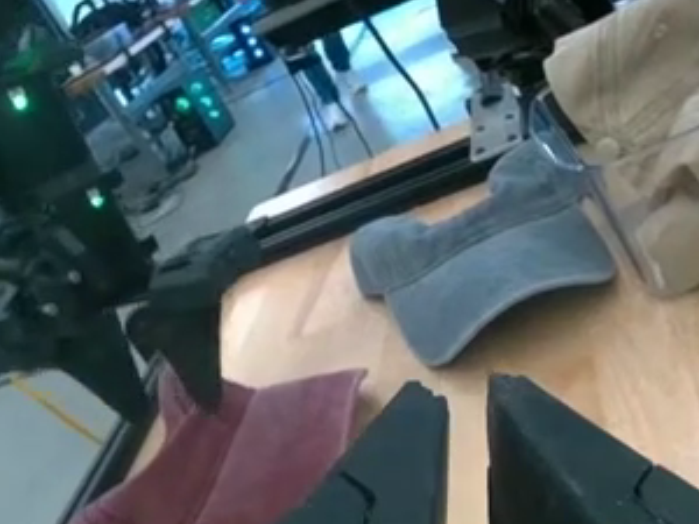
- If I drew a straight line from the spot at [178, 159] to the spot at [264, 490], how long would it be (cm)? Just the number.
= 493.4
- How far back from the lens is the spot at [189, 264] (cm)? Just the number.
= 38.4
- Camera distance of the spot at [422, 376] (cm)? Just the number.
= 49.6
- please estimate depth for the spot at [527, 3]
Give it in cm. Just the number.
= 60.4
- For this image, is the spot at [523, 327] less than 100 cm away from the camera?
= Yes.
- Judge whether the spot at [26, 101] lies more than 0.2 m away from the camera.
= Yes.
